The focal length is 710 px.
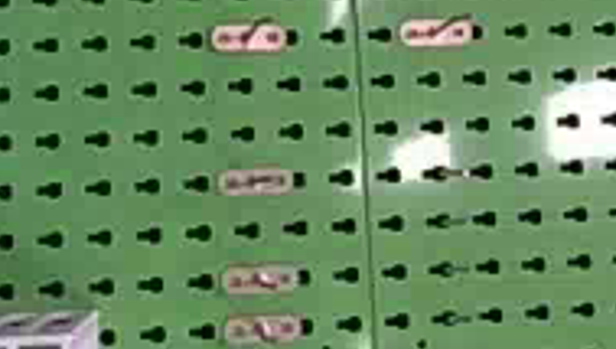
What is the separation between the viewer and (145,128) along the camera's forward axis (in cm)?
71.0

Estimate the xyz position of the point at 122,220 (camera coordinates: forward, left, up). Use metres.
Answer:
(0.703, 0.189, -0.046)

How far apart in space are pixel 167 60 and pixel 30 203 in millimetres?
202

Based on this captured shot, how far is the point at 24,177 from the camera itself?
69.0 cm

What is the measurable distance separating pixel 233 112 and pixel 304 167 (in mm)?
94

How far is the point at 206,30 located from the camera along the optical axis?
2.382 ft

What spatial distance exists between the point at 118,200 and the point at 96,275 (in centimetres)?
7.8

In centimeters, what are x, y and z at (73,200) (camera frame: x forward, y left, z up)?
(69.6, 23.9, -2.6)

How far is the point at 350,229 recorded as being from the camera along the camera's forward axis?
29.99 inches

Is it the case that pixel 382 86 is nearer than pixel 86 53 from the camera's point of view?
No

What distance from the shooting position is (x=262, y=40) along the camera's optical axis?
2.402 ft

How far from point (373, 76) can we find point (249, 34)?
13.8 centimetres

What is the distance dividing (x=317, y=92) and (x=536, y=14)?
0.837ft

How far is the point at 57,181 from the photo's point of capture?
2.275 ft

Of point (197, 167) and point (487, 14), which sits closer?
point (197, 167)

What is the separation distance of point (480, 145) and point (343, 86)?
0.515ft

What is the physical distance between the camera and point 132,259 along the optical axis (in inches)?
27.65

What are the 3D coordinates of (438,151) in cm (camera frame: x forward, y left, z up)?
(75.6, -13.5, 2.5)

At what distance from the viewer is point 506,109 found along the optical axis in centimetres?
77.0

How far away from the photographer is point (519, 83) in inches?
31.44
